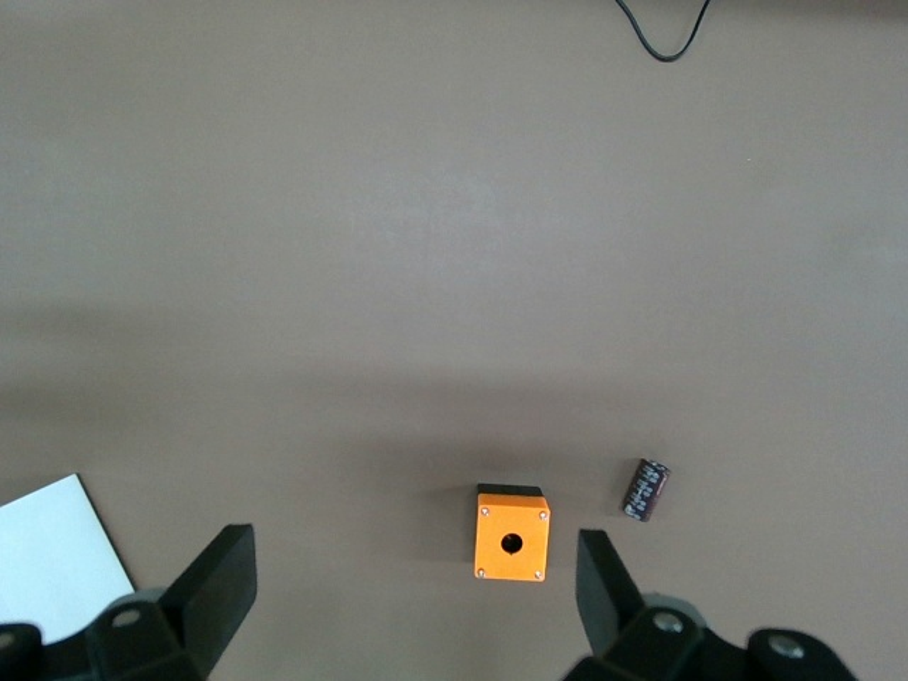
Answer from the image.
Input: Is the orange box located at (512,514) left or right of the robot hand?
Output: right
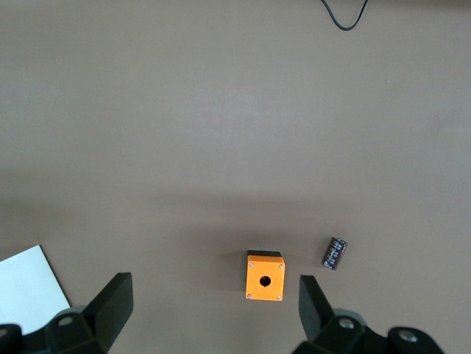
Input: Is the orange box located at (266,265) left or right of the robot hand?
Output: right
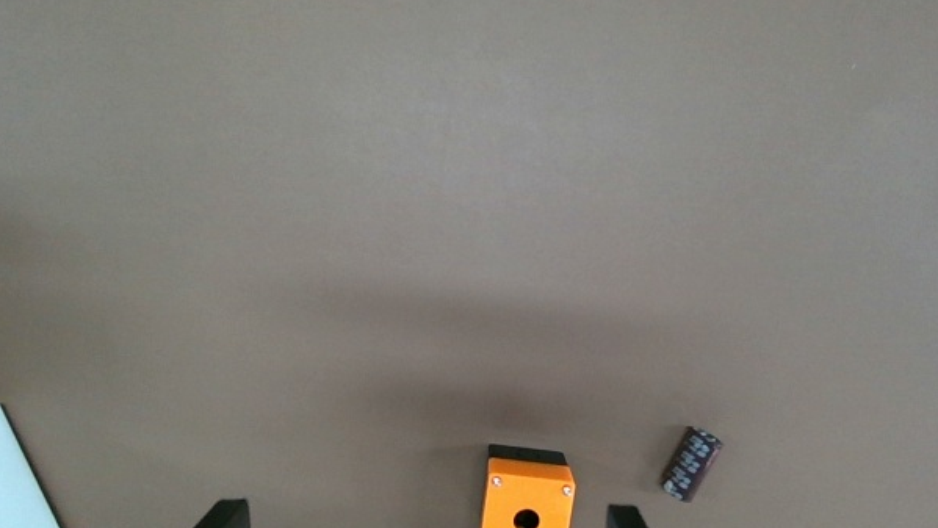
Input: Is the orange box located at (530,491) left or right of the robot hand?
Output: right
